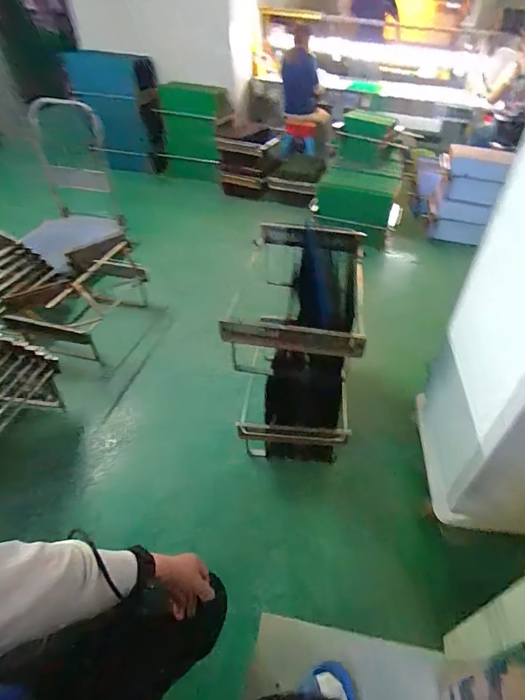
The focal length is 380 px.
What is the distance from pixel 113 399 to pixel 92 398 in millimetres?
97

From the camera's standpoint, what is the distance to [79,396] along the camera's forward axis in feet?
6.494

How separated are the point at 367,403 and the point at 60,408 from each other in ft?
4.764

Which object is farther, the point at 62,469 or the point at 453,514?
the point at 62,469

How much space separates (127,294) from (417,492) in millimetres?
1852

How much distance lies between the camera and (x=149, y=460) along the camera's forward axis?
1767 mm

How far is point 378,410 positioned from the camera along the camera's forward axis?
1888 mm

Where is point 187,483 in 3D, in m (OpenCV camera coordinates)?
(-0.306, 0.579, 1.689)

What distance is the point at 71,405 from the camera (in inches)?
77.32

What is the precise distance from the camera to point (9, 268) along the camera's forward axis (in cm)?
209.3

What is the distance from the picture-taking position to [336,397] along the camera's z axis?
1.301 meters

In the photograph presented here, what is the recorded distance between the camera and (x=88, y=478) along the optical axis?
1.575 meters

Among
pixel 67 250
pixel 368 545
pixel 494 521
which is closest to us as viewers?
pixel 494 521

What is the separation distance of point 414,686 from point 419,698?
1.6 cm

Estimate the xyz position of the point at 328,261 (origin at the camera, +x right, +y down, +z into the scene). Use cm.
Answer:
(30.1, -38.9, 164.1)

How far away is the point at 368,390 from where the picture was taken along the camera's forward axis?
1.986 metres

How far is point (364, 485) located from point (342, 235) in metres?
1.112

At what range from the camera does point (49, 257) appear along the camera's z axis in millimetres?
2204

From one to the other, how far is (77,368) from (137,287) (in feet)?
1.820

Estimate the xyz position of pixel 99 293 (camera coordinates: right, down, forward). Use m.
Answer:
(-0.889, -0.315, 2.255)

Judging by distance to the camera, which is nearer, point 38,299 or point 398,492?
point 398,492

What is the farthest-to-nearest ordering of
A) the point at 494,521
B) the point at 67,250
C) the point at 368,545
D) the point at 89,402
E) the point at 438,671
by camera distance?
the point at 67,250 > the point at 89,402 > the point at 368,545 > the point at 494,521 > the point at 438,671
